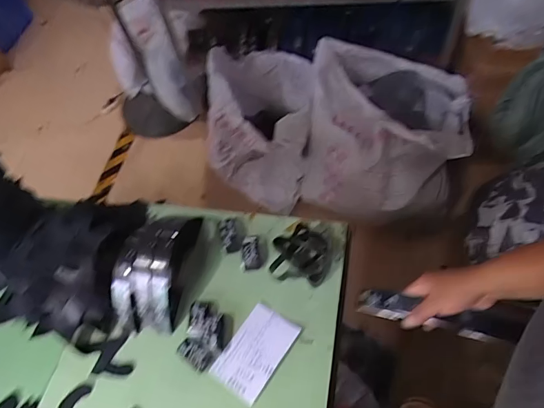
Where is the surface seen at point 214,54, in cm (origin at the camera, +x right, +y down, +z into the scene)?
(-18.7, -48.2, 128.3)

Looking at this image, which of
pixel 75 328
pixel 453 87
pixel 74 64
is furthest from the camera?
pixel 74 64

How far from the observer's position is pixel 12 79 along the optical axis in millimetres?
1999

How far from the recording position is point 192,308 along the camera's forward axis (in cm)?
74.1

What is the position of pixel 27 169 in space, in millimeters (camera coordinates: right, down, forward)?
(-1279, -179, 2062)

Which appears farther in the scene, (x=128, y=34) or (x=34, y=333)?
(x=128, y=34)

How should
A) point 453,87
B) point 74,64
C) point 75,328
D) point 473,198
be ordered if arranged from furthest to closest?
point 74,64, point 473,198, point 453,87, point 75,328

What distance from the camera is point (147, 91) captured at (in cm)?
193.7

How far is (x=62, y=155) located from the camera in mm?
2069

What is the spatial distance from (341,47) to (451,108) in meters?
0.448

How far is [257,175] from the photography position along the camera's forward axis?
165.4 cm

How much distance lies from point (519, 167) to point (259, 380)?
1191 millimetres

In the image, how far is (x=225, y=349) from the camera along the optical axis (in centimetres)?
71.3

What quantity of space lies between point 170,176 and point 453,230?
1.368 metres

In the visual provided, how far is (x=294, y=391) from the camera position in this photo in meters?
0.682

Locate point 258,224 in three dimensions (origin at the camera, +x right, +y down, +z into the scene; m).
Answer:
(-0.030, 0.045, 0.861)

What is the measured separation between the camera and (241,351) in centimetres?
71.1

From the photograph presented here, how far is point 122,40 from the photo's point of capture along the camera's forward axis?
162.2 cm

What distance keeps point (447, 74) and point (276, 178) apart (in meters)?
0.737

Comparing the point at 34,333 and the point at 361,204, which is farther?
the point at 361,204

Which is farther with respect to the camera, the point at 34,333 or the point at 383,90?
the point at 383,90

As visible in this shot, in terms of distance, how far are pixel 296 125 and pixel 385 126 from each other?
1.081 feet

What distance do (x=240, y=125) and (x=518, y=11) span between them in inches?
34.74
